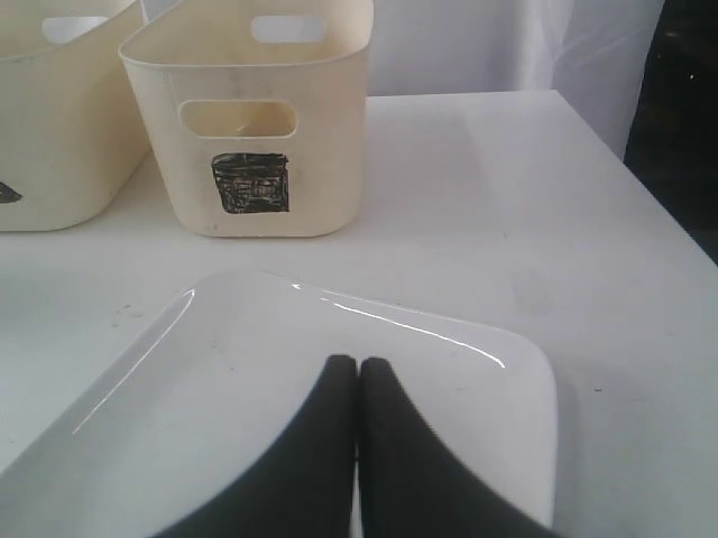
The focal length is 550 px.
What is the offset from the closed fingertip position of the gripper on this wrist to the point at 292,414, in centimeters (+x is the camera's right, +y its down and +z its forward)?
(-3.7, 6.3, 19.3)

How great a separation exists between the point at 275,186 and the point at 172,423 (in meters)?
0.190

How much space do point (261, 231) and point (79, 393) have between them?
0.604 feet

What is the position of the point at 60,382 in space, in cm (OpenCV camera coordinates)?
(-18.5, 8.4, 34.6)

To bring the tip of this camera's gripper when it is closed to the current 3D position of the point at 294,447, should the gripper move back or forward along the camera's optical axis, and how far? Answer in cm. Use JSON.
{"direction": "back", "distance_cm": 4.1}

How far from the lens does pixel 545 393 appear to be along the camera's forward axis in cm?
31.1

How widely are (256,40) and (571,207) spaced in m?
0.363

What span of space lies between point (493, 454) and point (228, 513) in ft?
0.820

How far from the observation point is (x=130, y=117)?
0.544 metres

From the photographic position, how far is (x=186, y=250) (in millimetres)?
466

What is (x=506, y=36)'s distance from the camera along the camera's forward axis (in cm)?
71.3

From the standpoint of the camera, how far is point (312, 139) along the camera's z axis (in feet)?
1.314

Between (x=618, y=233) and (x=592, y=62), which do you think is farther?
(x=592, y=62)

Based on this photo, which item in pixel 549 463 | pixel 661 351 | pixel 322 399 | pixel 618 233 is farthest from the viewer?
pixel 618 233

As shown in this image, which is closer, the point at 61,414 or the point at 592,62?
the point at 61,414

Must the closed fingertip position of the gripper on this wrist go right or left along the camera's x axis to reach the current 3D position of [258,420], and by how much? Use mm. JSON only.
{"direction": "left", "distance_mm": 55}

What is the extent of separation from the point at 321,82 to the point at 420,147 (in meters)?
0.266

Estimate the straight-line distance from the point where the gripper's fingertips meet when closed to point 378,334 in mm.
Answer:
247

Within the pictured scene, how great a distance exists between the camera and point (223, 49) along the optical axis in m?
0.565

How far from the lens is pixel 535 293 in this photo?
39.5cm

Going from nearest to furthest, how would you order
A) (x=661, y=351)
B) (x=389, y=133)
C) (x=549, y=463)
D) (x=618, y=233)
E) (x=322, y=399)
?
(x=322, y=399), (x=549, y=463), (x=661, y=351), (x=618, y=233), (x=389, y=133)

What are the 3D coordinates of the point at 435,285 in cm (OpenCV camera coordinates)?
(5.7, 2.8, 40.8)

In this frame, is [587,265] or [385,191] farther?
[385,191]

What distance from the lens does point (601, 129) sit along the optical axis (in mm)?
771

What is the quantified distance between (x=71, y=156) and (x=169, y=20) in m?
0.140

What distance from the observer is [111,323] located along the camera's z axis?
392mm

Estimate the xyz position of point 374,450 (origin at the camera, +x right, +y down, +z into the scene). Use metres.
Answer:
(0.002, 0.029, 0.079)
